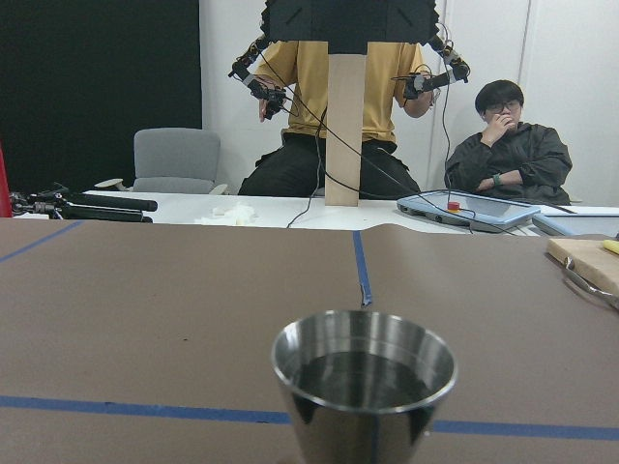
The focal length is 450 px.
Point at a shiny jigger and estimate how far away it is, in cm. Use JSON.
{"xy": [364, 376], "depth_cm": 13.2}
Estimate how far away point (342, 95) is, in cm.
116.7
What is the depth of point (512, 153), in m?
2.01
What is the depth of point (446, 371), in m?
0.12
